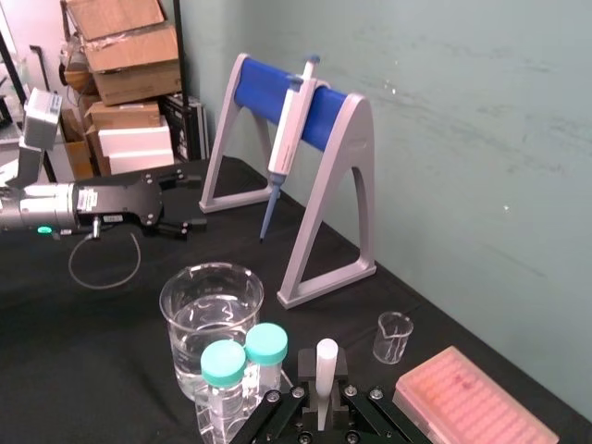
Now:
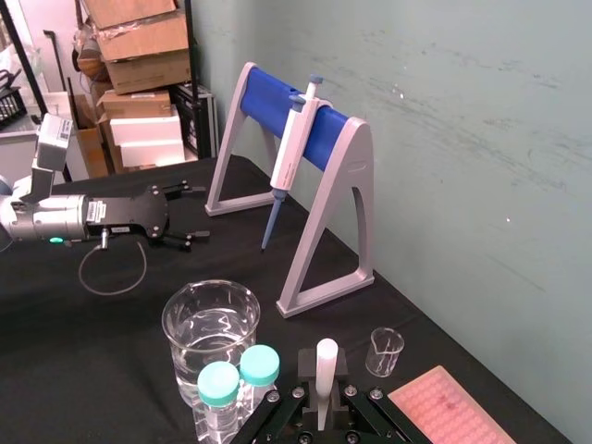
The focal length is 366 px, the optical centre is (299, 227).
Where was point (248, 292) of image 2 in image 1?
[249, 273]
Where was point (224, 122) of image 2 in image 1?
[215, 127]
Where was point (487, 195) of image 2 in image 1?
[484, 184]
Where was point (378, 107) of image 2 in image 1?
[370, 104]
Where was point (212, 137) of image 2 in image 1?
[202, 146]
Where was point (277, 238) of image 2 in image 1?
[275, 232]
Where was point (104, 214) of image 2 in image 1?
[95, 202]
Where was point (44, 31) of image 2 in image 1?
[31, 47]
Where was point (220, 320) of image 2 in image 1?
[221, 309]
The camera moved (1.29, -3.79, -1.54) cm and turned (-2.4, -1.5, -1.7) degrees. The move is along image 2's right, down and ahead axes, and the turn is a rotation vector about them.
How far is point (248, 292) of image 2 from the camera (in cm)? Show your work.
Match in image 1: (249, 273)
Lens distortion: small
Corrected for the turn = (249, 273) rotated by (2.4, 1.5, 1.7) degrees = (258, 256)
Disparity in y = 256 − 292 = -36 px
Pixels from centre = 256 − 227 = 29 px
Depth = (focal length × move down − pixels from centre × move ahead) ÷ disparity = (366 × (-3.79) − 29 × (-1.54)) ÷ (-36) = (-1387.14 − (-44.66)) ÷ (-36) = -1342.48 ÷ (-36) = 37.3 cm
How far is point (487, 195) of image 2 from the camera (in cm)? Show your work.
Match in image 1: (484, 184)
Lens distortion: small
Corrected for the turn = (484, 184) rotated by (2.4, 1.5, 1.7) degrees = (499, 173)
Disparity in y = 173 − 195 = -22 px
Pixels from centre = 173 − 227 = -54 px
Depth = (focal length × move down − pixels from centre × move ahead) ÷ disparity = (366 × (-3.79) − (-54) × (-1.54)) ÷ (-22) = (-1387.14 − 83.16) ÷ (-22) = -1470.3 ÷ (-22) = 66.8 cm
